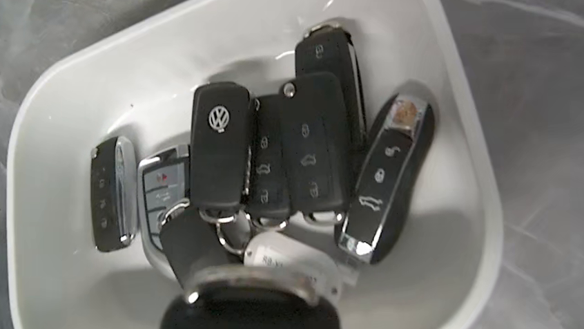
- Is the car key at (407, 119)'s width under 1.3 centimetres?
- No
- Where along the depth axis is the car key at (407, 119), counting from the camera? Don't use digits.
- Twenty-two centimetres
